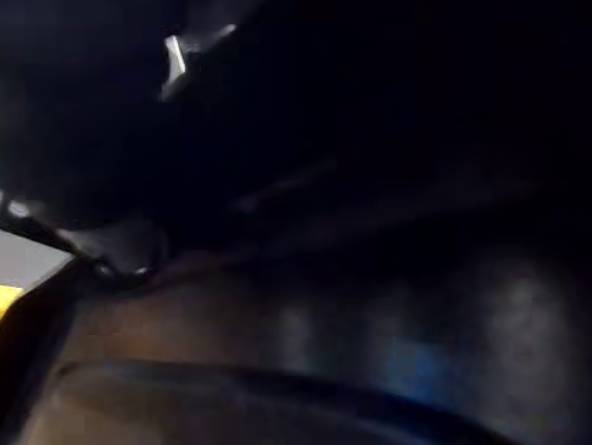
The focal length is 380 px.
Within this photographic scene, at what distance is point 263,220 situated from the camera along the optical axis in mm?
104

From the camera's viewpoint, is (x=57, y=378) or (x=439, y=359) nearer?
(x=439, y=359)

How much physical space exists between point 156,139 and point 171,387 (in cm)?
6.9

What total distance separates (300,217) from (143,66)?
51 millimetres

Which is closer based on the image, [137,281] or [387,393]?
[387,393]

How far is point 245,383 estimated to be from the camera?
0.291 feet

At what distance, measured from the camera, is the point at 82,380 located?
117mm

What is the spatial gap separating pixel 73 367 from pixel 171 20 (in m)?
0.115

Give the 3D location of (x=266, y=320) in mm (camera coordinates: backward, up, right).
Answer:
(-96, -25, -8)

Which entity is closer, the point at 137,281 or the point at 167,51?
the point at 167,51

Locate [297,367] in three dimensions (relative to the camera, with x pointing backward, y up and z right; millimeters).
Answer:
(-87, -33, 0)

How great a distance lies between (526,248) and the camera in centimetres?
8.3

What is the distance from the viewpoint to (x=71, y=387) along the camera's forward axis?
11.8 centimetres

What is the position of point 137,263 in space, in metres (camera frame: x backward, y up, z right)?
(-0.116, -0.013, -0.051)

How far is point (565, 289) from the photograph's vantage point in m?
0.078

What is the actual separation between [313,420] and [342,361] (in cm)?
1.4

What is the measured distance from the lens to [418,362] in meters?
0.080

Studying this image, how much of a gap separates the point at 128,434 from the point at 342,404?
0.204 ft

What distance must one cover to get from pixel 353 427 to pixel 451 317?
3.0 cm

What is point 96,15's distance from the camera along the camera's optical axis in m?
0.084

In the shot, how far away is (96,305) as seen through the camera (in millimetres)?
130
